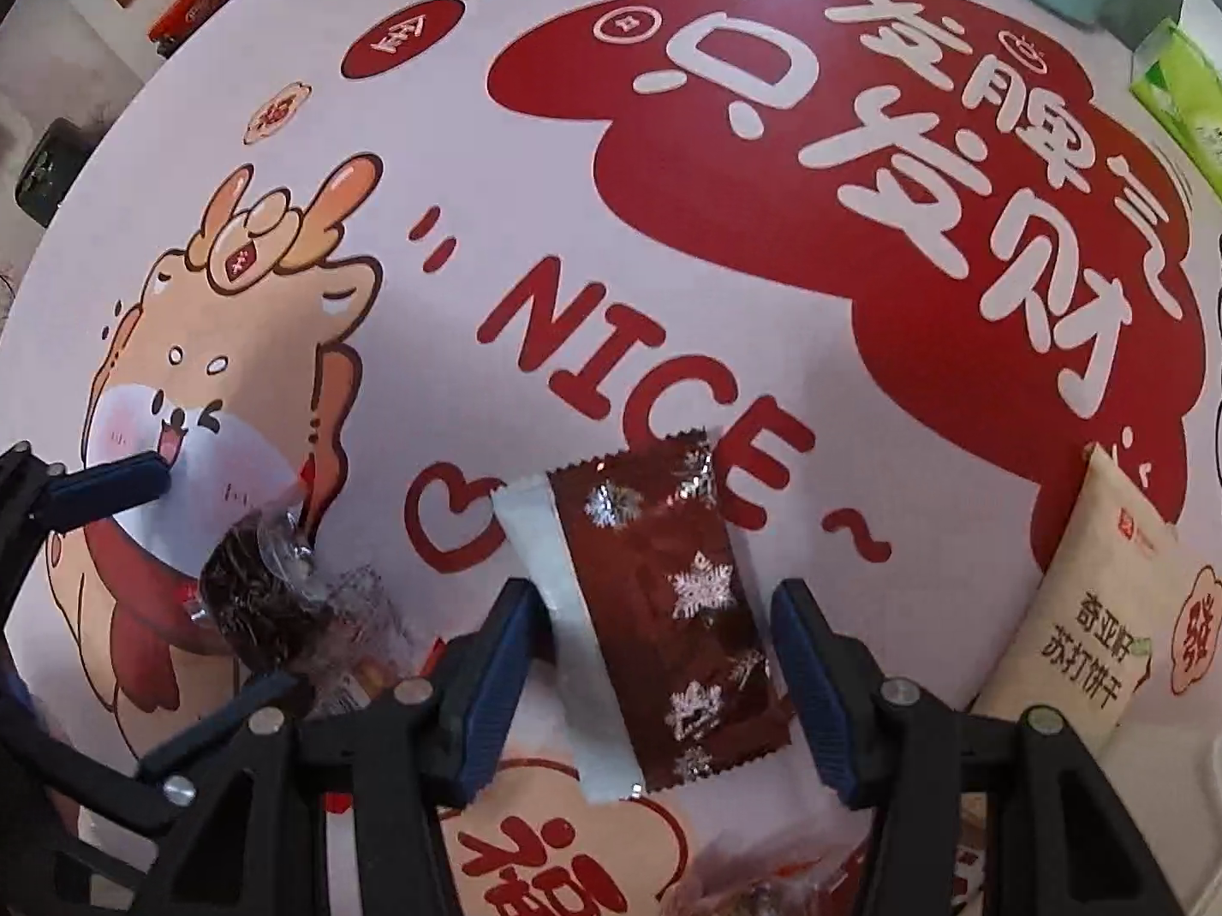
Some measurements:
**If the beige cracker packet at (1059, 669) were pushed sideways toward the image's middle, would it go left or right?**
left

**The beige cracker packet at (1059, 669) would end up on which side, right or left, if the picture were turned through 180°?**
left

